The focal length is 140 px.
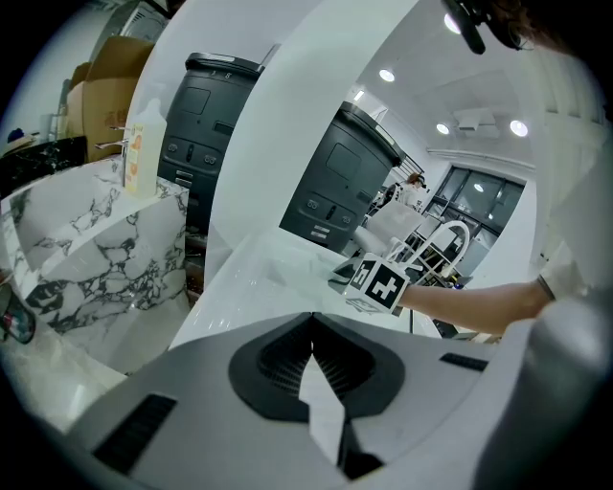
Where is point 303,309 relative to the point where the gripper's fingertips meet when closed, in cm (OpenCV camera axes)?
(-2.2, 10.4, 21.4)

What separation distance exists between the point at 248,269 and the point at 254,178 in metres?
0.237

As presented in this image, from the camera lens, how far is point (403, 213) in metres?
1.232

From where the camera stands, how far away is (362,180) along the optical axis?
0.684m

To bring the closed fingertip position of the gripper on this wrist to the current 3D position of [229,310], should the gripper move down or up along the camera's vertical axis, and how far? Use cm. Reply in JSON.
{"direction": "down", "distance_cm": 4.4}

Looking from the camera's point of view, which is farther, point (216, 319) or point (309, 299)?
point (309, 299)

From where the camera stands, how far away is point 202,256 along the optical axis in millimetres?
750

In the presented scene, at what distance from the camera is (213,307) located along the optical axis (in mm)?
167

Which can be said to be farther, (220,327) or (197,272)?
(197,272)

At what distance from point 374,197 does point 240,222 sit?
0.718 m

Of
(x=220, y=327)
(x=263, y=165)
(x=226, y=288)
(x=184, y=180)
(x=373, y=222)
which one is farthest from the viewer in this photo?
(x=373, y=222)

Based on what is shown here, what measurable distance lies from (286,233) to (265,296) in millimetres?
191

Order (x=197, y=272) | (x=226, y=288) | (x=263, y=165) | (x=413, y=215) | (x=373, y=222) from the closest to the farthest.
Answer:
(x=226, y=288), (x=263, y=165), (x=197, y=272), (x=413, y=215), (x=373, y=222)

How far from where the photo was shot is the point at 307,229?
30.15 inches

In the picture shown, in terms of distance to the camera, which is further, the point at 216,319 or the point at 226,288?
the point at 226,288

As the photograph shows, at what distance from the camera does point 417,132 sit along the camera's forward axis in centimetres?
425.1

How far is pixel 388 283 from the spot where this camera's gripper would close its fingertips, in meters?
0.135

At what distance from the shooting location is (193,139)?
1.580 ft

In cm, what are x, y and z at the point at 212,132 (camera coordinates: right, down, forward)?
(-44.1, -50.6, 48.7)

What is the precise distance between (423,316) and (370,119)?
2.714 ft

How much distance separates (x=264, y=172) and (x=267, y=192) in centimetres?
5.3

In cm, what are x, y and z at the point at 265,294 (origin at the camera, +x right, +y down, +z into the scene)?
(-9.4, 11.2, 29.9)

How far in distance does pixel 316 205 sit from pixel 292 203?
0.393 ft

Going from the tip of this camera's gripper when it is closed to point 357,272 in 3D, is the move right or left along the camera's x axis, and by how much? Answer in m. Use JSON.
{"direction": "right", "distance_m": 0.077}

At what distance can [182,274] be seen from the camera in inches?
18.87

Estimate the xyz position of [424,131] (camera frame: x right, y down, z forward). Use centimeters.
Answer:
(488.6, -473.3, 417.2)

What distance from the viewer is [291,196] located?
1.248 feet
